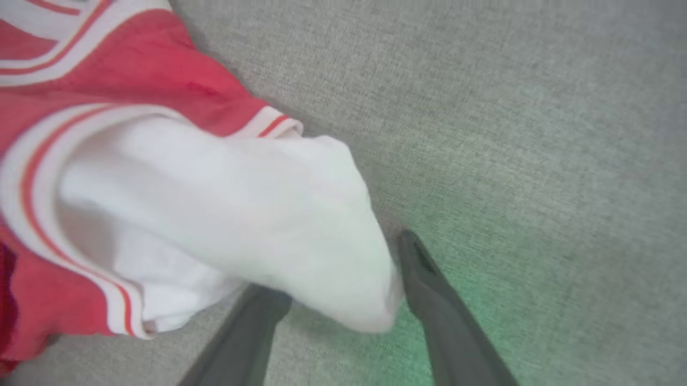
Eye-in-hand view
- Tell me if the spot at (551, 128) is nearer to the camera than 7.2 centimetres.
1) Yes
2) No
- 2
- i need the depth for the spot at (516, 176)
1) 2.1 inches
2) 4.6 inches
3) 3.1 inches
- 2
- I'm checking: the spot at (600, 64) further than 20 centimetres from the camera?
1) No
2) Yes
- 1
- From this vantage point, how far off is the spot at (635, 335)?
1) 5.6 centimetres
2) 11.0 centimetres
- 2
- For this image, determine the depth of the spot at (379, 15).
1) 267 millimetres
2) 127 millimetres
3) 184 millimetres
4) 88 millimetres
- 2
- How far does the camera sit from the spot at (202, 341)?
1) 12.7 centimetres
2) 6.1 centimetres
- 1
